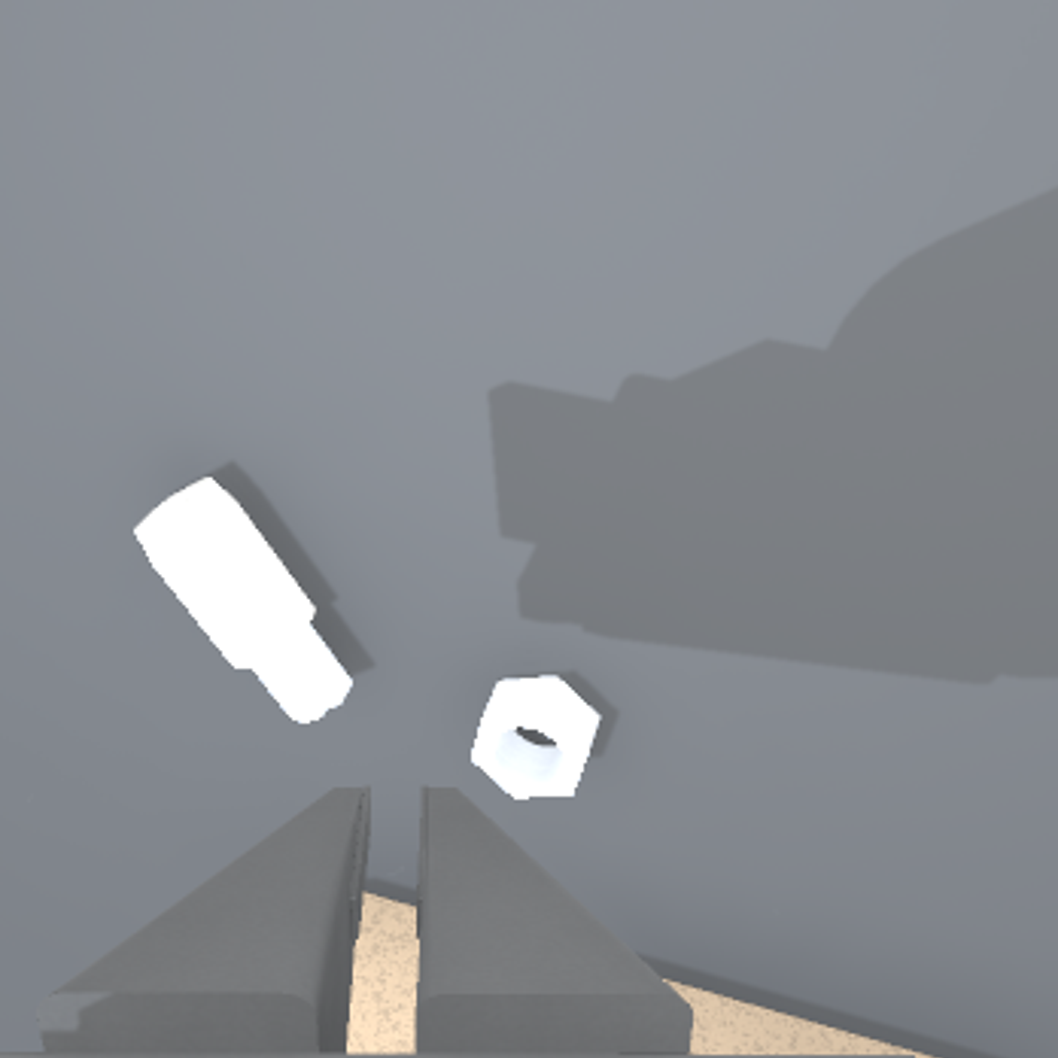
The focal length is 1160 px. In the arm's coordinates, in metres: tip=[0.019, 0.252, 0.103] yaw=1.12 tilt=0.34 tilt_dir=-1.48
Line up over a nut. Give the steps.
Nut: at (527, 758)
Spot straight below the gripper: (481, 632)
Error right in the picture ≈ 0.010 m
Error up in the picture ≈ -0.023 m
Picture right, in the arm's axes = (cos(yaw), sin(yaw)) = (cos(1.12), sin(1.12)) = (0.436, 0.900)
Picture up, in the arm's axes = (-sin(yaw), cos(yaw)) = (-0.900, 0.436)
Move = error right × picture right + error up × picture up = 0.010 × (0.436, 0.900) + (-0.023) × (-0.900, 0.436) = (0.025, -0.001) m
Goal = tip + move = (0.019, 0.252) + (0.025, -0.001) = (0.044, 0.251) m
Distance to move = √(0.025² + (-0.001)²) = 0.025 m
Lined up before moving (within 0.02 m)? 0.025 ≥ 0.02, so no
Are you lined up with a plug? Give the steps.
Plug: at (244, 597)
Spot straight below the gripper: (481, 632)
Error right in the picture ≈ -0.038 m
Error up in the picture ≈ 0.009 m
Picture right, in the arm's axes = (cos(yaw), sin(yaw)) = (cos(1.12), sin(1.12)) = (0.436, 0.900)
Picture up, in the arm's axes = (-sin(yaw), cos(yaw)) = (-0.900, 0.436)
Move = error right × picture right + error up × picture up = -0.038 × (0.436, 0.900) + 0.009 × (-0.900, 0.436) = (-0.025, -0.030) m
Goal = tip + move = (0.019, 0.252) + (-0.025, -0.030) = (-0.006, 0.222) m
Distance to move = √((-0.025)² + (-0.030)²) = 0.039 m
Lined up (within 0.02 m)? 0.039 ≥ 0.02, so no
